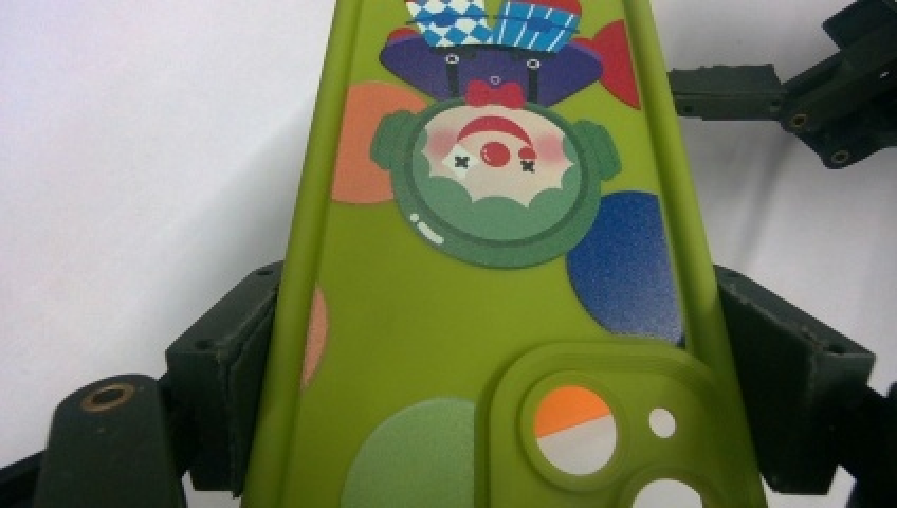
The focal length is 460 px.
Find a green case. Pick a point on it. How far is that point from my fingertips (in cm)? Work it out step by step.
Where the fingertips would meet: at (487, 284), depth ≈ 11.4 cm
Green case: at (502, 369), depth ≈ 6.8 cm
Forward = object depth - fingertip depth = 6.8 - 11.4 = -4.6 cm
Right of the fingertips ≈ -0.2 cm
Down from the fingertips ≈ 1.0 cm
Straight-line distance = √(forward² + right² + down²) = √((-4.6)² + (-0.2)² + 1.0²) = 4.7 cm
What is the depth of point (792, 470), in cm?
6.1
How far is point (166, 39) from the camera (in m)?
0.220
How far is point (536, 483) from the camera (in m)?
0.062
